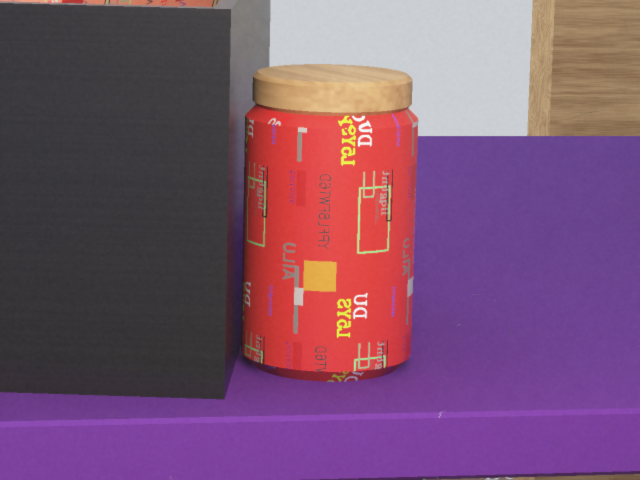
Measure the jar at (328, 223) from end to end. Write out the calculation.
Real span: about 14.7 cm
Opposite edges: (324, 380), (333, 64)
Apparent span = sqrt((333 - 324)^2 + (380 - 64)^2) = 316 px
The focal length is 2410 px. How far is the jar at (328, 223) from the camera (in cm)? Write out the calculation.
Depth = focal length * real span / apparent span = 2410 * 14.7 / 316 = 112.1 cm
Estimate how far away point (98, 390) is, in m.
1.051
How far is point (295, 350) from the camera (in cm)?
107.9
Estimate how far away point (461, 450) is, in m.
1.040
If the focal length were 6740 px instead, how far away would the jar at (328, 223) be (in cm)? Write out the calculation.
Depth = focal length * real span / apparent span = 6740 * 14.7 / 316 = 313.5 cm
